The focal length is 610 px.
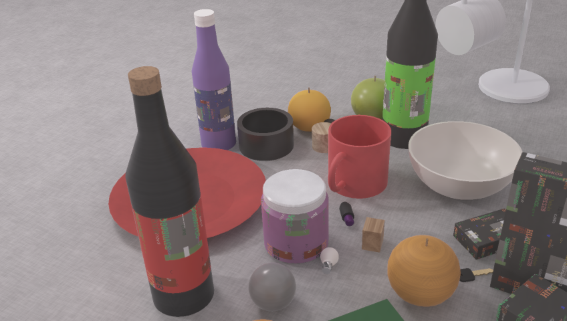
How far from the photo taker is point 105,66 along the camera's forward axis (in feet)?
4.347

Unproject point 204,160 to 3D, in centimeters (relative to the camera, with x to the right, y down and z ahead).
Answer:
(-12.7, 0.1, 98.2)

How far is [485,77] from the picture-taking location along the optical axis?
1.182 m

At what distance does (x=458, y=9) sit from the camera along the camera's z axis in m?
1.045

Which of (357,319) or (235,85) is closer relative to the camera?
(357,319)

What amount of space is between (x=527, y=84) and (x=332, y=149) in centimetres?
48.8

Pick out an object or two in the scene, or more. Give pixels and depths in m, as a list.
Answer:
- plug [347,213]: 0.852 m
- mug [358,162]: 0.869 m
- block [373,235]: 0.793 m
- cylinder [320,137]: 0.993 m

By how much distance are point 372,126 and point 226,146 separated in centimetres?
25.0

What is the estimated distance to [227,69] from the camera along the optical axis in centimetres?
96.4

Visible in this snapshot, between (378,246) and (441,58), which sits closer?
(378,246)

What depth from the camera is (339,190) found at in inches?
34.89

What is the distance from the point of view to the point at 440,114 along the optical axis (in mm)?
1099

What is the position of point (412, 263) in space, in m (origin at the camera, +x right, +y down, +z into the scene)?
(0.146, 0.116, 0.688)

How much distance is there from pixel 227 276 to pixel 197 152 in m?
0.275

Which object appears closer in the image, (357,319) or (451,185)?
(357,319)

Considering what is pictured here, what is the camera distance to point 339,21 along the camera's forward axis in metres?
1.493

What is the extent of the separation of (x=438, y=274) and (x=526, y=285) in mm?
99

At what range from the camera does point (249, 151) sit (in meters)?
0.997
